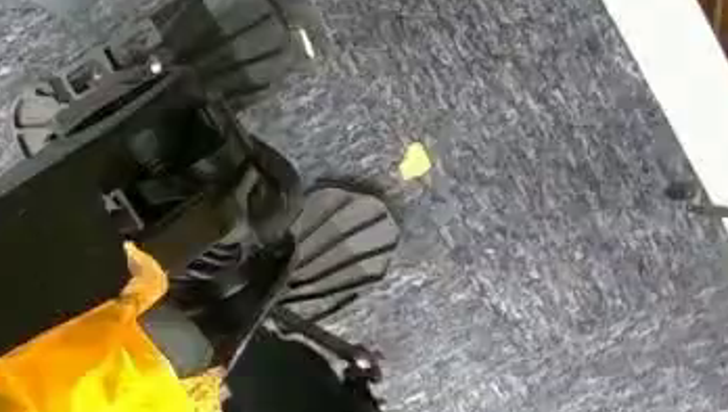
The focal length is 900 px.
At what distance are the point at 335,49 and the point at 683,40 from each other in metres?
0.253

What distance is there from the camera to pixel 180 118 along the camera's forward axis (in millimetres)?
317

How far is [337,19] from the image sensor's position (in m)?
0.721

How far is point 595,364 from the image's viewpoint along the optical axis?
0.847 m

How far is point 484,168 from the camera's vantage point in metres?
0.773

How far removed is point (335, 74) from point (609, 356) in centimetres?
35.5

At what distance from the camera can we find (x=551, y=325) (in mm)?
830

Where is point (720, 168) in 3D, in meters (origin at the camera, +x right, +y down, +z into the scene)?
(0.260, -0.029, 0.716)

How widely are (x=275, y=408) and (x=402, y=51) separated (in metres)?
0.350

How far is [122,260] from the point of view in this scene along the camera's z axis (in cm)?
26.7

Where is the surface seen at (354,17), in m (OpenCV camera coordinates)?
(-0.010, -0.151, 0.721)

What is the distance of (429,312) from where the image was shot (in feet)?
2.691

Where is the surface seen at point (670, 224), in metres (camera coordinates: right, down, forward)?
(0.251, 0.015, 0.801)

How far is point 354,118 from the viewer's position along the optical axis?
29.55 inches

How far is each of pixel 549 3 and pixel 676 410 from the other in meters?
0.395

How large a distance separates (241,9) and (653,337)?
46.1 cm

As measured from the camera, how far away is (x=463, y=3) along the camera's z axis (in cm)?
72.3

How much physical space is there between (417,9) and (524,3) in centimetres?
8.2
